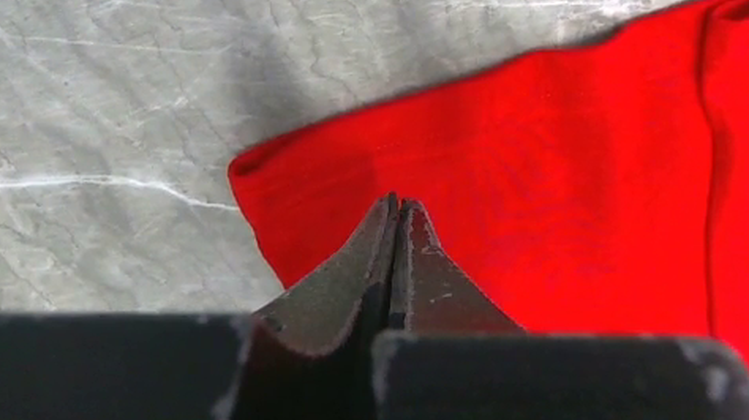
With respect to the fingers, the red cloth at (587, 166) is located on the right.
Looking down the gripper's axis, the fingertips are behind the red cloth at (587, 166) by 0.04 m.
